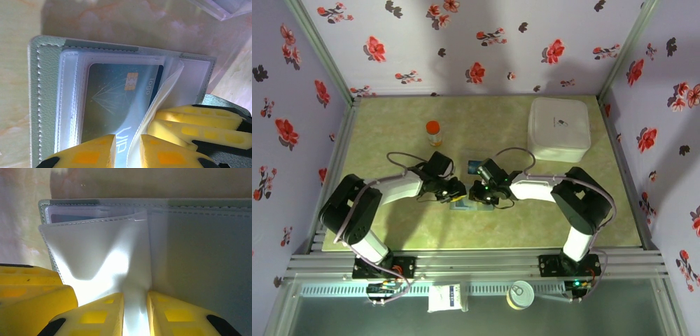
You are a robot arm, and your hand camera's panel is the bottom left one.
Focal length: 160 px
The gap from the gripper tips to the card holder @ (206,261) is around 0.05 metres.
